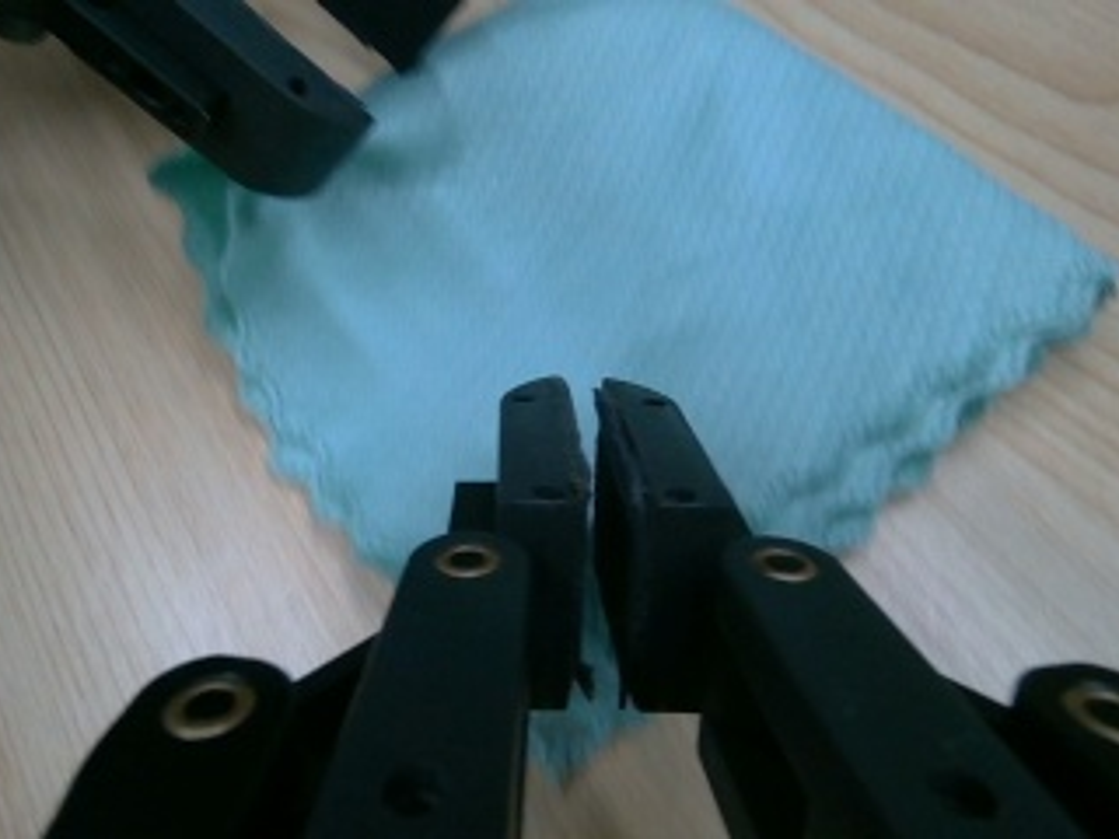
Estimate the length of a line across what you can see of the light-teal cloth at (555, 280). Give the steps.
Actual span ≈ 16.3 cm
Edges: (207, 300), (1094, 251)
Span in pixels = √((1094 - 207)² + (300 - 251)²) = 888 px
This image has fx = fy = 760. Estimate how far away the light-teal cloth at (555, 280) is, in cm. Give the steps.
Depth = focal length · actual span / span in pixels = 760 · 16.3 / 888 = 14.0 cm
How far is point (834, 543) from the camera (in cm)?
11.4
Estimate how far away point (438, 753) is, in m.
0.048
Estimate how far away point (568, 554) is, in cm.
7.3
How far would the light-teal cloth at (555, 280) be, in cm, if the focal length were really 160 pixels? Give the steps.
Depth = focal length · actual span / span in pixels = 160 · 16.3 / 888 = 2.9 cm
